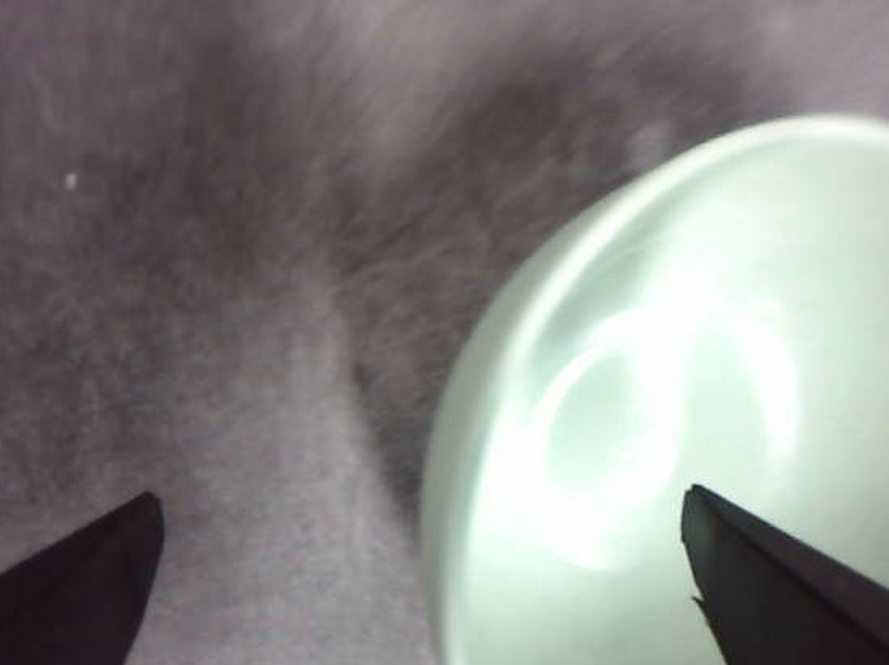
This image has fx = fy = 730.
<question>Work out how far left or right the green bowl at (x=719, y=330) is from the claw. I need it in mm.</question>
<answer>65mm to the right</answer>
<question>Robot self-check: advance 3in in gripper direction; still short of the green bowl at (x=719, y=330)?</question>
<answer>No</answer>
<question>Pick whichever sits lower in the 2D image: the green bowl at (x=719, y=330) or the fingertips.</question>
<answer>The fingertips</answer>
